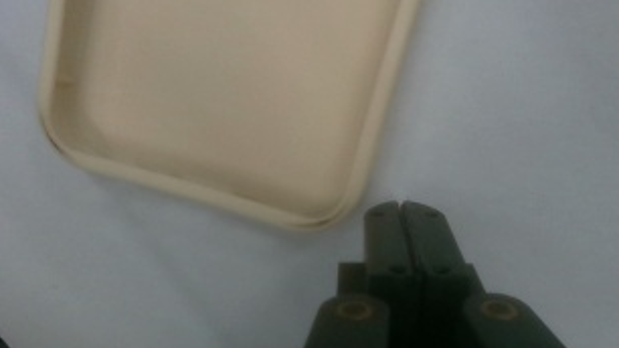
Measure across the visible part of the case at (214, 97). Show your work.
True size ≈ 9.2 cm
Edge pixels: (41, 97), (389, 97)
Apparent size = 389 - 41 = 348 px
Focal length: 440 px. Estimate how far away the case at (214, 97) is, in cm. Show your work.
Depth = focal length * true size / apparent size = 440 * 9.2 / 348 = 11.6 cm
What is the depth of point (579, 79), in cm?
11.1
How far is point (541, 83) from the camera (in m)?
0.112
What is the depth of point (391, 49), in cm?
10.9
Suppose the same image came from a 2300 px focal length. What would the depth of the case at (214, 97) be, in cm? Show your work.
Depth = focal length * true size / apparent size = 2300 * 9.2 / 348 = 60.8 cm
